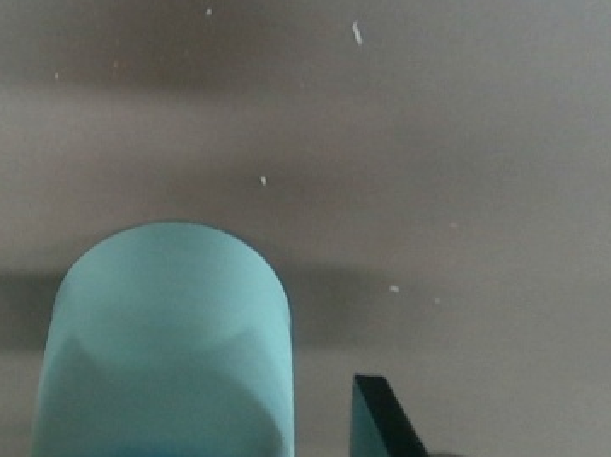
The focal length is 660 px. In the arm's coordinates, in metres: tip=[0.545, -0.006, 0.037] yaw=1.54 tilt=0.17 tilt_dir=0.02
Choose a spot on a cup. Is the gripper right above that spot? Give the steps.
Cup: pixel (162, 369)
Going straight down, the gripper lands at: (169, 307)
Gap right in the image ≈ 0.001 m
Gap up in the image ≈ 0.018 m, ignoring height (the point only appears below the landing spot because of the viewpoint)
Image right, in the arm's axes = (cos(yaw), sin(yaw)) = (cos(1.54), sin(1.54)) = (0.031, 1.000)
Image up, in the arm's axes = (-sin(yaw), cos(yaw)) = (-1.000, 0.031)
Move = gap right × image right + gap up × image up = 0.001 × (0.031, 1.000) + 0.018 × (-1.000, 0.031) = (-0.018, 0.002) m
Target = tip + move = (0.545, -0.006) + (-0.018, 0.002) = (0.527, -0.004) m
Length of the move = √((-0.018)² + 0.002²) = 0.018 m
Lined up (within 0.02 m)? 0.018 < 0.02, so yes
